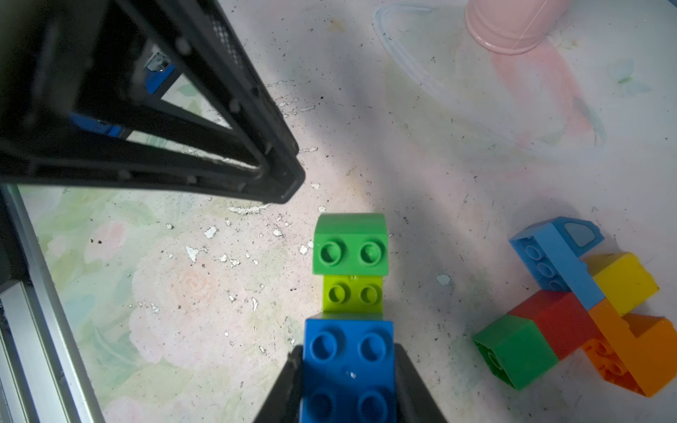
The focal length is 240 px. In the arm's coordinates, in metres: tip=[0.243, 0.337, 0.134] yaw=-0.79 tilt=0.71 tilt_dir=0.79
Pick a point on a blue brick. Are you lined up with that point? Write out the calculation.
Blue brick: at (349, 348)
Where the gripper would land, going straight down: (343, 355)
Error right in the image ≈ 0.002 m
Error up in the image ≈ 0.006 m
Image right, in the arm's axes = (cos(yaw), sin(yaw)) = (cos(-0.79), sin(-0.79)) = (0.704, -0.710)
Image up, in the arm's axes = (-sin(yaw), cos(yaw)) = (0.710, 0.704)
Move = error right × image right + error up × image up = 0.002 × (0.704, -0.710) + 0.006 × (0.710, 0.704) = (0.006, 0.003) m
Goal = tip + move = (0.243, 0.337) + (0.006, 0.003) = (0.249, 0.340) m
Distance to move = √(0.006² + 0.003²) = 0.007 m
Lined up (within 0.02 m)? 0.007 < 0.02, so yes
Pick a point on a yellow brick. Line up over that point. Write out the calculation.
Yellow brick: at (621, 276)
Where the gripper would land, going straight down: (343, 355)
Error right in the image ≈ 0.220 m
Error up in the image ≈ 0.032 m
Image right, in the arm's axes = (cos(yaw), sin(yaw)) = (cos(-0.79), sin(-0.79)) = (0.704, -0.710)
Image up, in the arm's axes = (-sin(yaw), cos(yaw)) = (0.710, 0.704)
Move = error right × image right + error up × image up = 0.220 × (0.704, -0.710) + 0.032 × (0.710, 0.704) = (0.178, -0.134) m
Goal = tip + move = (0.243, 0.337) + (0.178, -0.134) = (0.421, 0.203) m
Distance to move = √(0.178² + (-0.134)²) = 0.223 m
Lined up before the move (within 0.02 m)? 0.223 ≥ 0.02, so no
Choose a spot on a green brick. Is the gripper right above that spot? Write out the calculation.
Green brick: at (518, 354)
Where the gripper would land, going straight down: (343, 355)
Error right in the image ≈ 0.129 m
Error up in the image ≈ -0.021 m
Image right, in the arm's axes = (cos(yaw), sin(yaw)) = (cos(-0.79), sin(-0.79)) = (0.704, -0.710)
Image up, in the arm's axes = (-sin(yaw), cos(yaw)) = (0.710, 0.704)
Move = error right × image right + error up × image up = 0.129 × (0.704, -0.710) + (-0.021) × (0.710, 0.704) = (0.076, -0.106) m
Goal = tip + move = (0.243, 0.337) + (0.076, -0.106) = (0.319, 0.231) m
Distance to move = √(0.076² + (-0.106)²) = 0.130 m
Lined up (within 0.02 m)? 0.130 ≥ 0.02, so no
